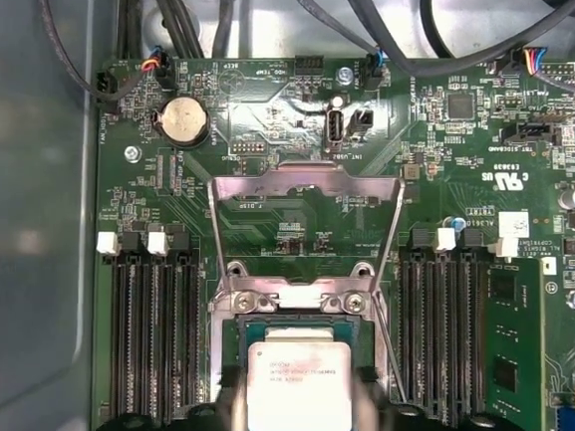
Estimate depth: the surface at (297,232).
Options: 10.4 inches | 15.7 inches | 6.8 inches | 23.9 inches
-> 6.8 inches
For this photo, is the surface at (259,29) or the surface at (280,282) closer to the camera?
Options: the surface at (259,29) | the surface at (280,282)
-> the surface at (280,282)
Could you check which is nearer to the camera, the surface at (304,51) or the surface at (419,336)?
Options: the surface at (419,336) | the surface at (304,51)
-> the surface at (419,336)
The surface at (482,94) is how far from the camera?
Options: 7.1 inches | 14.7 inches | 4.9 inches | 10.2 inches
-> 7.1 inches
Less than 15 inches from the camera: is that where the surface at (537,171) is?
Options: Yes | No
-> Yes
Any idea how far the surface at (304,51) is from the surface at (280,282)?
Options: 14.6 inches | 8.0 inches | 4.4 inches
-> 4.4 inches
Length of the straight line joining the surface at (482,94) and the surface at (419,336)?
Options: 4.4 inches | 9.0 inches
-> 4.4 inches
